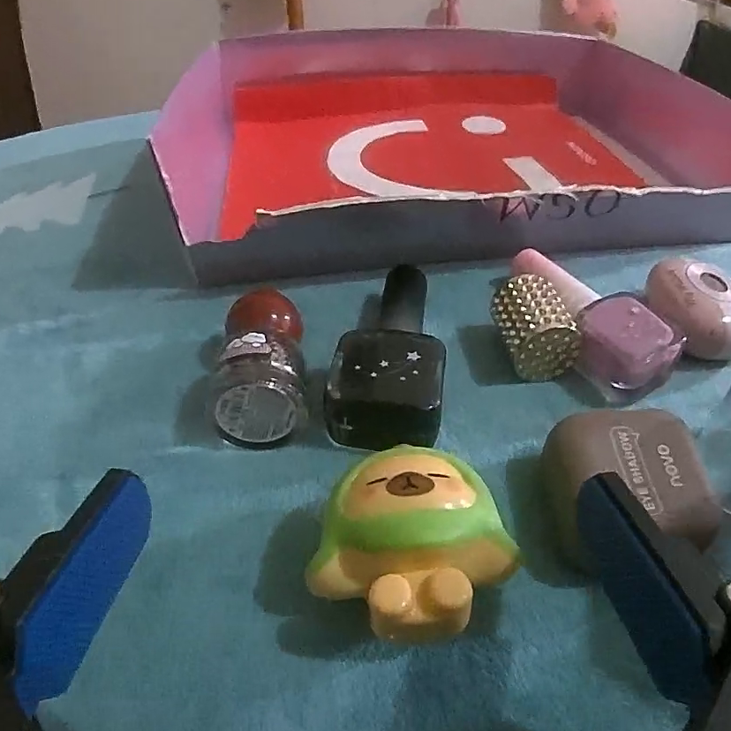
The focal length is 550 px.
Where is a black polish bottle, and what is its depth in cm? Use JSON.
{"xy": [388, 379], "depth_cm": 15.7}
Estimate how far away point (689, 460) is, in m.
0.130
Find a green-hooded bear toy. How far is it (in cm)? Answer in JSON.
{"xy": [410, 556], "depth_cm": 10.2}
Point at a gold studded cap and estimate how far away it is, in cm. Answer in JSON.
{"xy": [538, 326], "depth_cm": 17.1}
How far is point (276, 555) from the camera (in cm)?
13.3
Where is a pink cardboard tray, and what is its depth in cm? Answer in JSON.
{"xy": [683, 220], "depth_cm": 23.3}
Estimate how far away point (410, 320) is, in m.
0.183
